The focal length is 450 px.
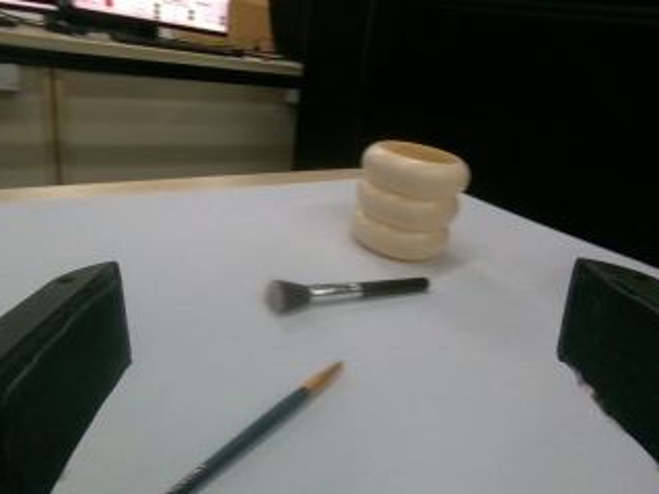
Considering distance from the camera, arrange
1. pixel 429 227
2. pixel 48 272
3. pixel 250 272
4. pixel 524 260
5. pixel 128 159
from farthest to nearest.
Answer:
pixel 128 159 > pixel 524 260 > pixel 429 227 > pixel 250 272 > pixel 48 272

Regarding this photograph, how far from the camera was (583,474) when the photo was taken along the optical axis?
0.794ft

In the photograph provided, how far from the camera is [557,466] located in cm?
24.4

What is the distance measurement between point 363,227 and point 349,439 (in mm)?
247

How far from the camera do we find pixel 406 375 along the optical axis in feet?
0.94

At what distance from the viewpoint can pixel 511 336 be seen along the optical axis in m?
0.35

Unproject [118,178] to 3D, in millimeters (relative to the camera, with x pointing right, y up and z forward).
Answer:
(-753, 246, 1543)

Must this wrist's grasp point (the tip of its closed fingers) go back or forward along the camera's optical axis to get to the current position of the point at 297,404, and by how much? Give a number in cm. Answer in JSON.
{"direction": "forward", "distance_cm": 12.3}

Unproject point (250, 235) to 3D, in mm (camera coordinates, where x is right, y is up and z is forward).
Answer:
(-77, 11, 431)

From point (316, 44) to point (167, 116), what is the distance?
22.95 inches

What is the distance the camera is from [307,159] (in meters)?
1.60

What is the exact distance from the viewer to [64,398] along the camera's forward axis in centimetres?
6.6

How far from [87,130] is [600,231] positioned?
1.47m

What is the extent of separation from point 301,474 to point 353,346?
0.354 ft

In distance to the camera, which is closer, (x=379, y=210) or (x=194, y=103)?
(x=379, y=210)

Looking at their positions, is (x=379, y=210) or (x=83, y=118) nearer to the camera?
(x=379, y=210)

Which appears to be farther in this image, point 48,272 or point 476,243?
point 476,243

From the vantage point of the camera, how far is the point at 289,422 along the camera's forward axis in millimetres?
232

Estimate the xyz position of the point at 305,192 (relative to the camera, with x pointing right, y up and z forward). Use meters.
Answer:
(-0.032, 0.071, 0.586)

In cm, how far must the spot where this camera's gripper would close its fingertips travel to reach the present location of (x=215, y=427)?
14.5

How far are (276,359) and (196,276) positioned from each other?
0.359ft

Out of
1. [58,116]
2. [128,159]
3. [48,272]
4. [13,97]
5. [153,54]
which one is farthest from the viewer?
[128,159]

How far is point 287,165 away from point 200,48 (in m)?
0.59

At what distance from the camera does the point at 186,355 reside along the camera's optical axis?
0.859 feet

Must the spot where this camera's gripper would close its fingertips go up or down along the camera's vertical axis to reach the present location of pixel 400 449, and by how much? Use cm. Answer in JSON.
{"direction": "down", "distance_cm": 9.7}

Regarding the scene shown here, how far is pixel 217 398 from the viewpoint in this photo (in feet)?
0.78

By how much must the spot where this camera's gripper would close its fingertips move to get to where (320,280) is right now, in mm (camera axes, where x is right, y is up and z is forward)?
(-10, -21, 262)
